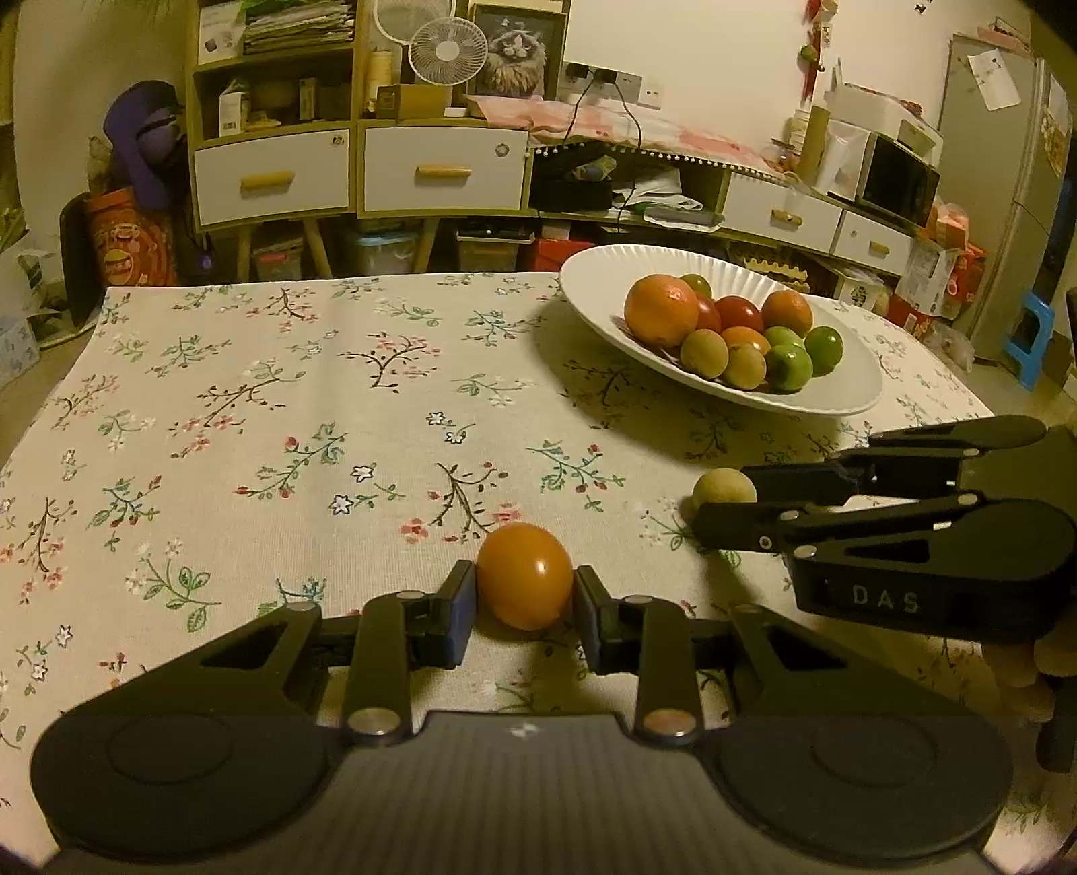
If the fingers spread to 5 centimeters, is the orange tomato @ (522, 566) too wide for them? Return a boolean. false
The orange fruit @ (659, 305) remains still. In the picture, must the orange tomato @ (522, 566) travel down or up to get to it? up
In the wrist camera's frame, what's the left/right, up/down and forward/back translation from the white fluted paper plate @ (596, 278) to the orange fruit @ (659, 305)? right 2.4 centimeters; down 3.6 centimeters; back 5.8 centimeters
